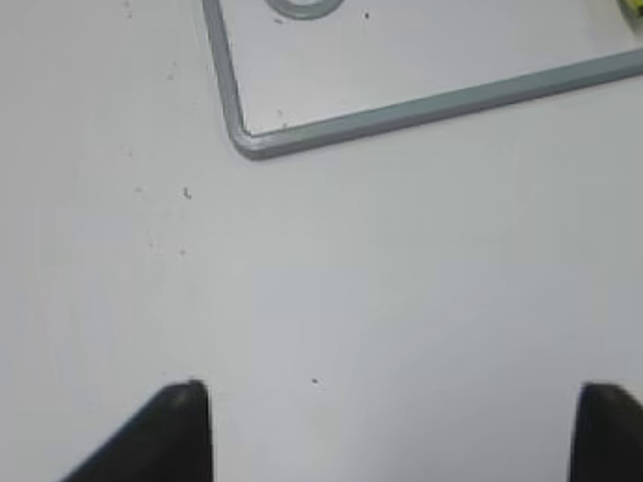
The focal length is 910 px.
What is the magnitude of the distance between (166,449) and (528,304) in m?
0.289

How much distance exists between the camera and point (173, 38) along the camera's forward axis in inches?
16.08

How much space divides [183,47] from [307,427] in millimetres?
174

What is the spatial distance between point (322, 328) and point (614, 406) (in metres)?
0.270

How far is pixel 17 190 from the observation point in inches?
15.80

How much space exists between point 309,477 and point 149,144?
0.512 ft

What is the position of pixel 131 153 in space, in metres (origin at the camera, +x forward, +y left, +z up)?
(0.400, 0.082, 0.038)

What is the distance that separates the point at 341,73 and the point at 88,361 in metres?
0.160

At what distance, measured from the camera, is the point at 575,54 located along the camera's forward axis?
1.255ft

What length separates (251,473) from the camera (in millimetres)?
367

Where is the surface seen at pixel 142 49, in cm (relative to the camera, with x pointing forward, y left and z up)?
(40.9, 7.9, 8.5)

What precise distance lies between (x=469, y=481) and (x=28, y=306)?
0.194 meters

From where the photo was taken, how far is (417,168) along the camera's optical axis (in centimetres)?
38.6

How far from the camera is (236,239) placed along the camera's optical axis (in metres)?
0.388

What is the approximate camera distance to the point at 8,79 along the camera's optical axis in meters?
0.412

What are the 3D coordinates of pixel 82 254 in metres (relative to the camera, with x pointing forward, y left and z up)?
(0.393, 0.100, -0.005)

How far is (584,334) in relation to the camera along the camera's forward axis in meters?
0.365

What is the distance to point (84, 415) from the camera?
14.90 inches
